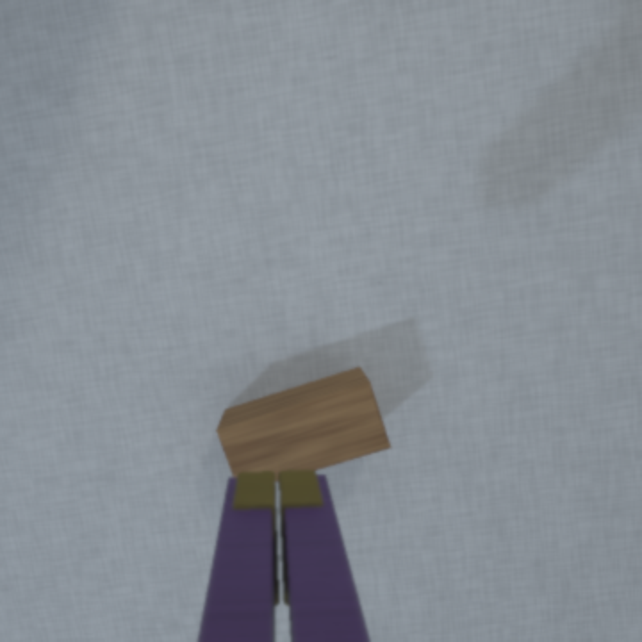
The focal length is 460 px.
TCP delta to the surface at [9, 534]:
left by 147 mm, down by 85 mm, forward by 128 mm
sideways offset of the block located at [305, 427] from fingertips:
right by 14 mm
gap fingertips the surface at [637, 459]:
221 mm
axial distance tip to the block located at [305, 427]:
87 mm
